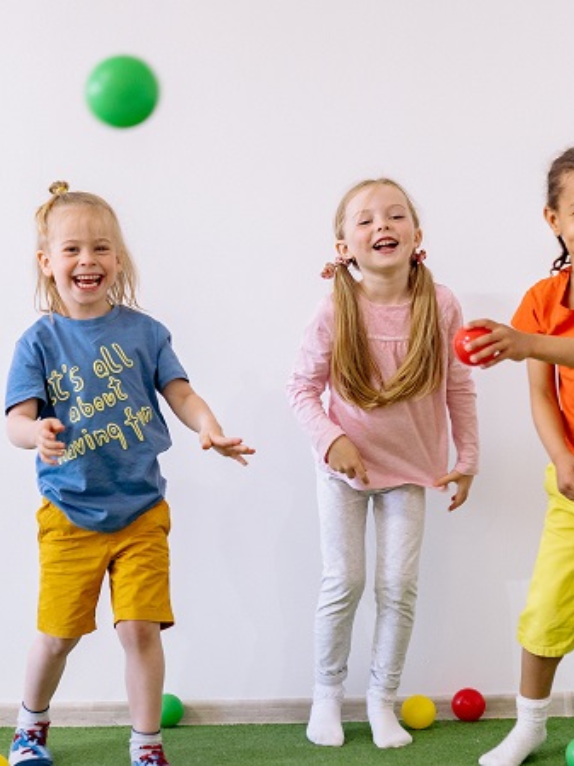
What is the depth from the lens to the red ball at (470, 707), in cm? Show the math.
Opposite edges: (450, 704), (486, 704)
True span across the line of sight ~ 8.2 cm
Apparent span = 486 - 450 = 36 px
Focal length ~ 1260 px
Depth = focal length * true span / apparent span = 1260 * 8.2 / 36 = 287.0 cm
